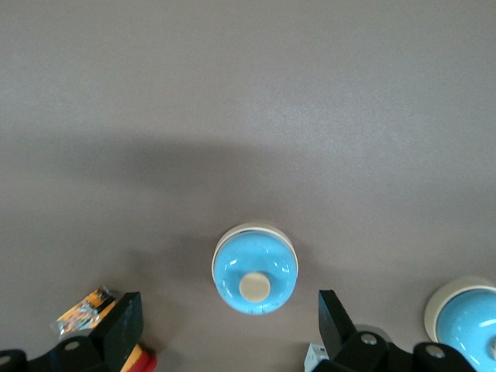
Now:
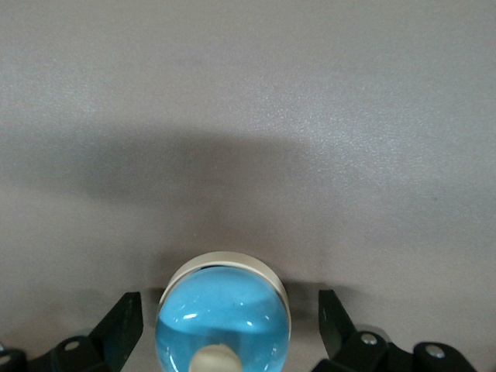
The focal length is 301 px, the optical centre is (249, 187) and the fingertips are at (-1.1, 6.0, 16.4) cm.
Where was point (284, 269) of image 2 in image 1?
[293, 234]
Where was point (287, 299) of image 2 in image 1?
[296, 253]
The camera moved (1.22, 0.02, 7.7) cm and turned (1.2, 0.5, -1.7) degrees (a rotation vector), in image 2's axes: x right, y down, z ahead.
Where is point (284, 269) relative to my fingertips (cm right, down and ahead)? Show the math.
In image 1: (293, 234)
Lens distortion: small
Without the rotation = (293, 234) rotated by (-1.2, -0.5, 1.7) degrees = (289, 242)
Disparity in y = 242 − 269 = -27 px
Pixels from centre = 242 − 187 = 55 px
Depth = (focal length × move down − pixels from centre × move ahead) ÷ disparity = (301 × 0.02 − 55 × 7.7) ÷ (-27) = (6.02 − 423.5) ÷ (-27) = -417.48 ÷ (-27) = 15.5 cm
Right of the camera = (x − centre x) × depth ÷ focal length = (284 − 249) × 15.5 ÷ 301 = 1.8 cm
Down from the camera = (y − centre y) × depth ÷ focal length = (269 − 187) × 15.5 ÷ 301 = 4.2 cm
From the fingertips = (right, down, depth) − fingertips = (1.8, 4.2, 15.5) − (-1.1, 6.0, 16.4) = (2.9, -1.8, -0.9) cm
Between the fingers? maybe
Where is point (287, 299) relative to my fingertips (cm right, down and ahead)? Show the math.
In image 1: (296, 253)
Lens distortion: small
Without the rotation = (296, 253) rotated by (-1.2, -0.5, 1.7) degrees = (291, 261)
Disparity in y = 261 − 299 = -38 px
Pixels from centre = 261 − 187 = 74 px
Depth = (focal length × move down − pixels from centre × move ahead) ÷ disparity = (301 × 0.02 − 74 × 7.7) ÷ (-38) = (6.02 − 569.8) ÷ (-38) = -563.78 ÷ (-38) = 14.8 cm
Right of the camera = (x − centre x) × depth ÷ focal length = (287 − 249) × 14.8 ÷ 301 = 1.9 cm
Down from the camera = (y − centre y) × depth ÷ focal length = (299 − 187) × 14.8 ÷ 301 = 5.5 cm
From the fingertips = (right, down, depth) − fingertips = (1.9, 5.5, 14.8) − (-1.1, 6.0, 16.4) = (3.0, -0.5, -1.6) cm
Between the fingers? maybe
